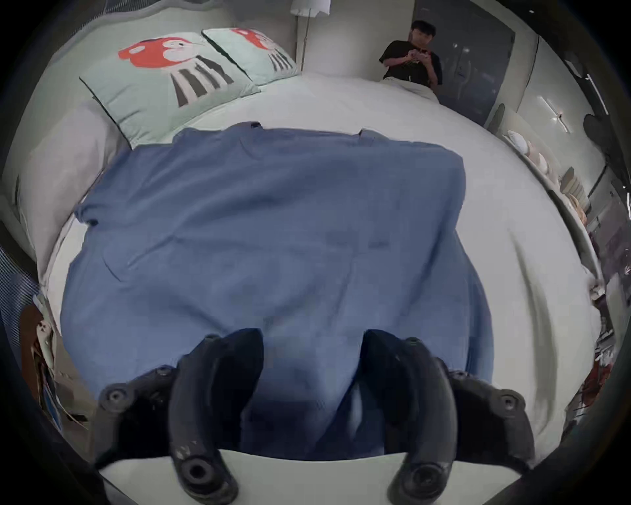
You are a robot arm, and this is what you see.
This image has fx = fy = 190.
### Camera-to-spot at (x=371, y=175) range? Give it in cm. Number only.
21.4

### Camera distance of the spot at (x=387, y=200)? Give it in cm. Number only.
19.8

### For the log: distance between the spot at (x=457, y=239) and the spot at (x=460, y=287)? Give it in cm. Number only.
6.1

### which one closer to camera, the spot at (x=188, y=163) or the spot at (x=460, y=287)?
spot at (x=460, y=287)

